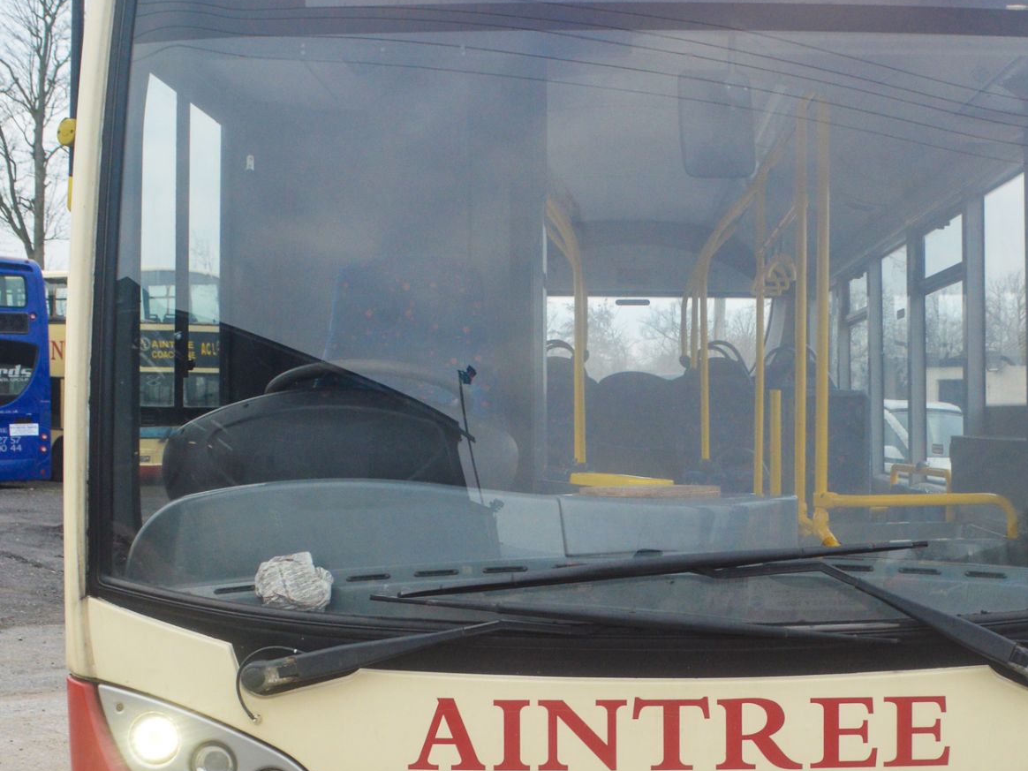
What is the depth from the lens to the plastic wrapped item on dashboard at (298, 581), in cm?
264.5
